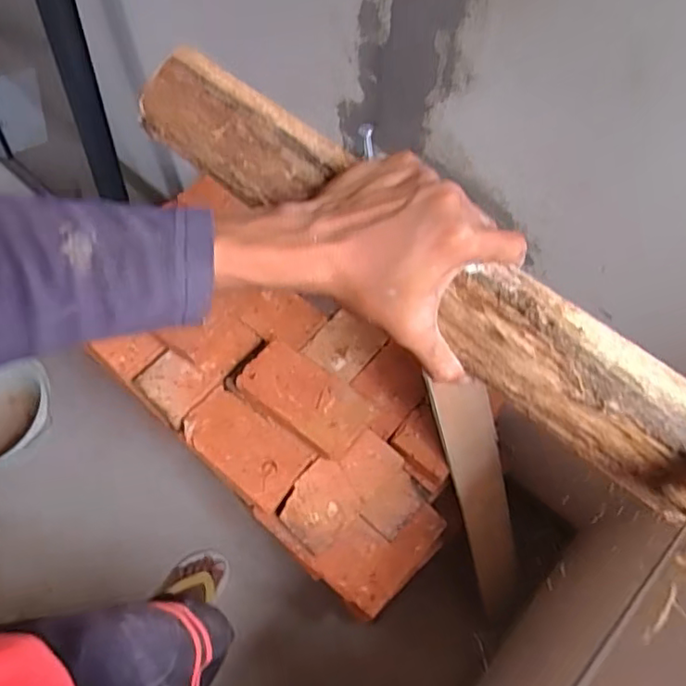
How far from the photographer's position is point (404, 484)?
0.916 m

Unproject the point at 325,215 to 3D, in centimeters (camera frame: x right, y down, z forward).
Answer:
(-0.9, -6.8, 31.4)

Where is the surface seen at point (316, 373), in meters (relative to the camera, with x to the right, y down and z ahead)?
(-0.040, 0.046, 0.898)

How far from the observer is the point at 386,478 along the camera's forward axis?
89.7 centimetres

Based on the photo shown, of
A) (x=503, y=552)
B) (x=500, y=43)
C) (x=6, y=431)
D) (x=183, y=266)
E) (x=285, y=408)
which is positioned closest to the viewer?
(x=183, y=266)

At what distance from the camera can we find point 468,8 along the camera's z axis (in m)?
0.536

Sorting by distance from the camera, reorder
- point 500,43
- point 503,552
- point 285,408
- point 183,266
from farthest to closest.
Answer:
point 503,552 > point 285,408 > point 500,43 > point 183,266

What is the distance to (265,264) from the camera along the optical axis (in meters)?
0.297

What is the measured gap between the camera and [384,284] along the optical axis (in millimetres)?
306

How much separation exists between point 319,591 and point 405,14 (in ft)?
3.308

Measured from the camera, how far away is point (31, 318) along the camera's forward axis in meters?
0.278

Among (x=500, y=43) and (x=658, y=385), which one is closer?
(x=658, y=385)

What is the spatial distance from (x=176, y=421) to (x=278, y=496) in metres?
0.199

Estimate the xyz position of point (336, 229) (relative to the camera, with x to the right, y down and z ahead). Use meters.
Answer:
(-0.004, -0.059, 0.308)

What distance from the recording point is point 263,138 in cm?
36.3

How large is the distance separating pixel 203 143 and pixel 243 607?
1.022m

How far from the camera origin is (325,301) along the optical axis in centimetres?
101.2

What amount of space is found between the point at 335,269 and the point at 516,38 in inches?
14.62

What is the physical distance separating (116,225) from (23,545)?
1.186 meters

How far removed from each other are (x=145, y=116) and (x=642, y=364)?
13.31 inches

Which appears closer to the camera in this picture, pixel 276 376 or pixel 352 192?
pixel 352 192

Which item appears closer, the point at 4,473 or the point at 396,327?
the point at 396,327

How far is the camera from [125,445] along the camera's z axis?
1.276 m
